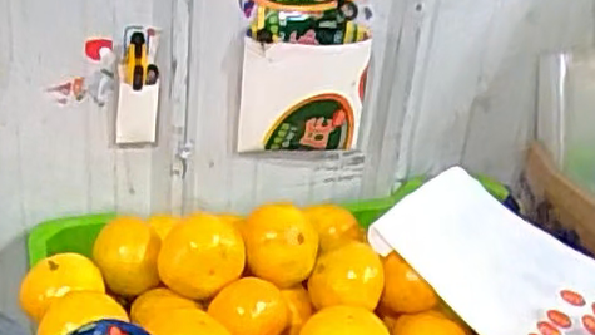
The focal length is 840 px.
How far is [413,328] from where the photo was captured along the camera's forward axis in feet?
2.377

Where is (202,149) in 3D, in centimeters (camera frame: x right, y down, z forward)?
(-9.0, -1.6, 79.0)

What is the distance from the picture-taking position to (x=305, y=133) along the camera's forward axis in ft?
2.620

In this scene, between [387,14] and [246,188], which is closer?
[387,14]

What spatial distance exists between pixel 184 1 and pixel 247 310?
252mm

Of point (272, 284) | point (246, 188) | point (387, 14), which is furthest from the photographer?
point (246, 188)

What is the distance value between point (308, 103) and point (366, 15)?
9.1 cm

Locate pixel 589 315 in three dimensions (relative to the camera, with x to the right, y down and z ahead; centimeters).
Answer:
(23.6, 12.1, 71.0)

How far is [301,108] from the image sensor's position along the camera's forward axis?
775 mm

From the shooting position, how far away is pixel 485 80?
84.7cm

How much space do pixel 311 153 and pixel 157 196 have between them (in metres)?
0.156

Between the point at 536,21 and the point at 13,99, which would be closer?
the point at 13,99

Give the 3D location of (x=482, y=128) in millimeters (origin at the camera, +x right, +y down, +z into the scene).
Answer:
(184, -38, 871)

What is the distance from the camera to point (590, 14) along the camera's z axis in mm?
819

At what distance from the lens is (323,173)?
2.815ft

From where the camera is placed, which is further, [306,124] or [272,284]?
[306,124]

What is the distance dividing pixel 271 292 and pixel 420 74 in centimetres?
27.1

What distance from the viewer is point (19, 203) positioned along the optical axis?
744 mm

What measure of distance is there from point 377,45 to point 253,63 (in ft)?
0.398

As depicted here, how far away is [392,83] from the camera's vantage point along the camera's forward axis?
0.815 meters

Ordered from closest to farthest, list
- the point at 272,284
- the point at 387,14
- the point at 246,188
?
the point at 272,284, the point at 387,14, the point at 246,188

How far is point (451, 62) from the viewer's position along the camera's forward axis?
0.818m

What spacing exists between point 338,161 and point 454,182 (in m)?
0.132
